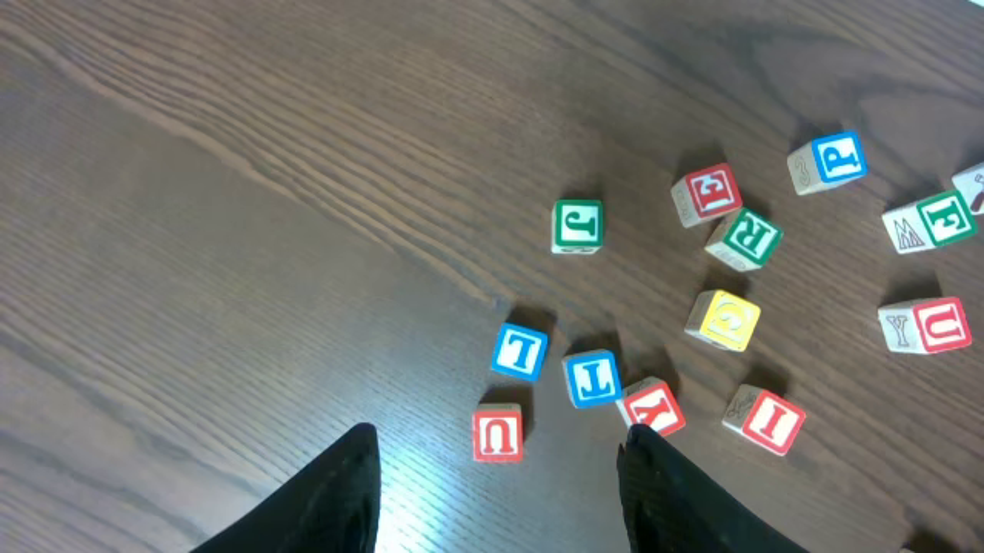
Hey, how would you shift the cube seen at 723,321 so it ends up where the blue block seen at 520,346 is? Use the camera's left/right, up/down and forward/back.
[A] right by 5 inches, down by 1 inch, forward by 0 inches
[B] left by 5 inches, down by 1 inch, forward by 0 inches
B
With the gripper camera view in mind, would the blue block seen at 520,346 be narrower than 3 inches?
[A] Yes
[B] No
A
